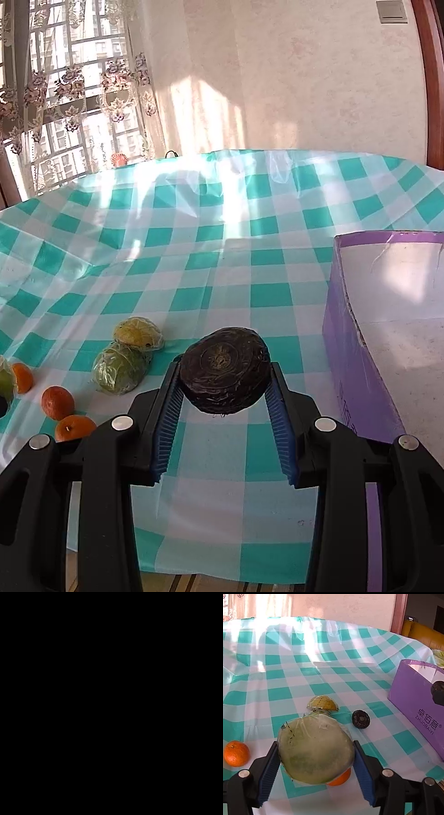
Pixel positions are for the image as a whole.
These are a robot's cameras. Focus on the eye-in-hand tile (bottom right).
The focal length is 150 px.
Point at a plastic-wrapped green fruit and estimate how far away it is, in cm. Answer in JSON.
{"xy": [315, 752], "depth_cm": 9.9}
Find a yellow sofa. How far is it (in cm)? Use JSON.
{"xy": [436, 642], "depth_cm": 104.0}
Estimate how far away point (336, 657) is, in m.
0.598
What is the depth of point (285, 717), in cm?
30.0
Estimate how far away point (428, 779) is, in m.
0.062
